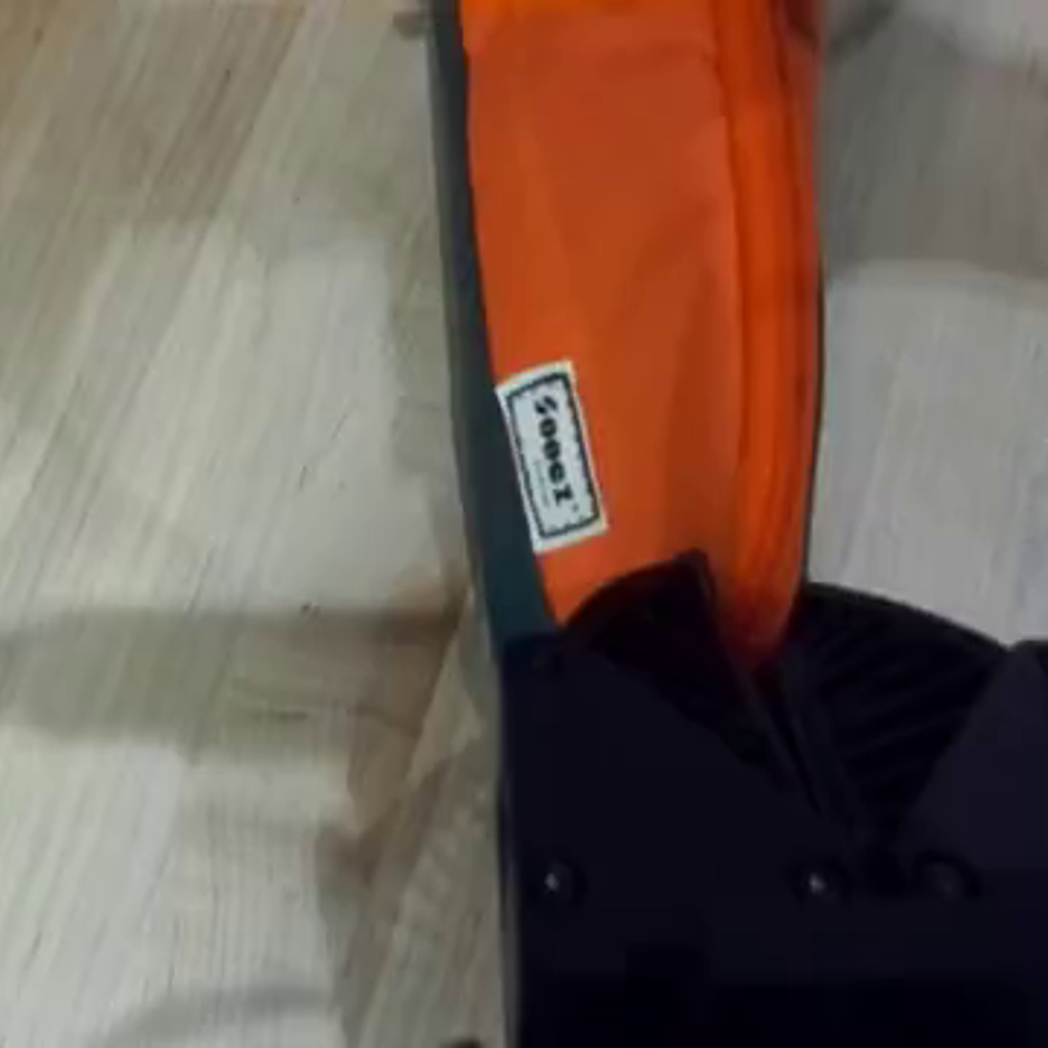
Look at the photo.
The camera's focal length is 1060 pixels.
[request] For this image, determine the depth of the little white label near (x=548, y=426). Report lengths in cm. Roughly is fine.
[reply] 22
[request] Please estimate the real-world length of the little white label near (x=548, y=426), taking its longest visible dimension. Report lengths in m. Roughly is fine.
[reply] 0.04
